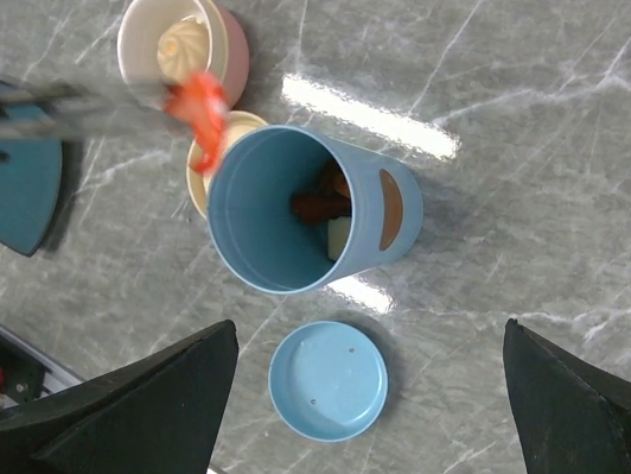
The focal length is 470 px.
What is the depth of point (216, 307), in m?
0.50
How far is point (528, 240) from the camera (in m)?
0.39
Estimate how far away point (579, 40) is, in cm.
35.7
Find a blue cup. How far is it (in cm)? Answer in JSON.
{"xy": [278, 253], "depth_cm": 35.9}
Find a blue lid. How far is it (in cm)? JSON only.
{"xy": [329, 377], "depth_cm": 45.4}
